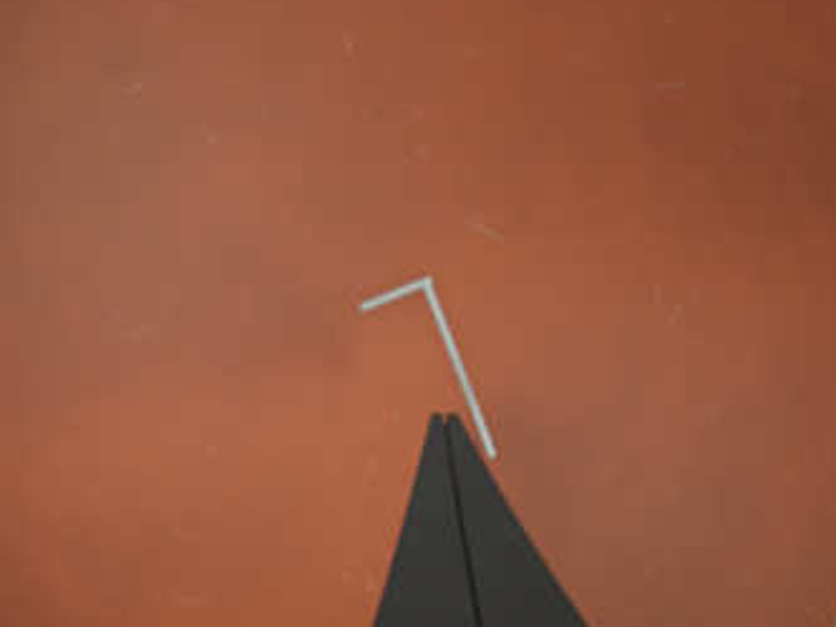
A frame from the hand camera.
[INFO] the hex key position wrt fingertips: right: 0.4 cm; up: 0.7 cm; forward: 4.2 cm
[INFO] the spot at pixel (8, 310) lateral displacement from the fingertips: left: 15.0 cm
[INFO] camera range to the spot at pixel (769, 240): 17.9 cm
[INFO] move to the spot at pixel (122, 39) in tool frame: left: 10.7 cm; up: 11.2 cm; forward: 6.6 cm
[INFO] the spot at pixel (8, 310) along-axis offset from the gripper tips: 3.6 cm
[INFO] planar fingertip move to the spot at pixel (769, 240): right: 13.5 cm; up: 4.1 cm
